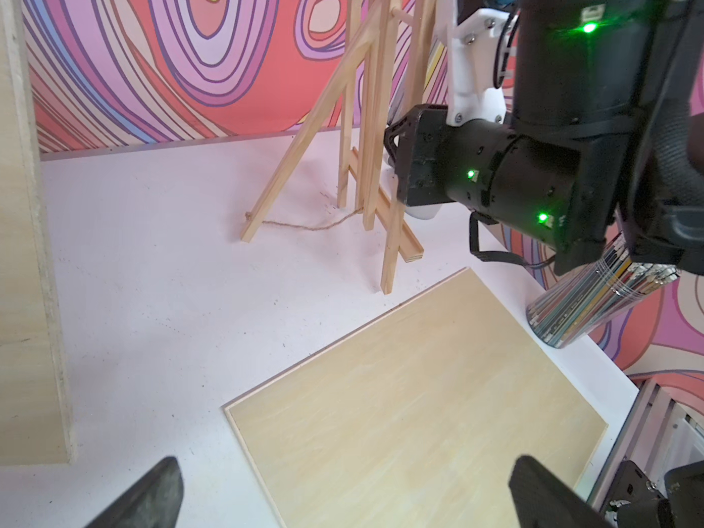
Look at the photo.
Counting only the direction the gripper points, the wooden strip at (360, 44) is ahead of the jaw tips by 330 mm.
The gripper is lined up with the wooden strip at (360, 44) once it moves 13 mm to the right and 135 mm up.
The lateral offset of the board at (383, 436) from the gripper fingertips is 41 mm to the right.
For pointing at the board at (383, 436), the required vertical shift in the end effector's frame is down.
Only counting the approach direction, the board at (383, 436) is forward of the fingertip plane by 203 mm.
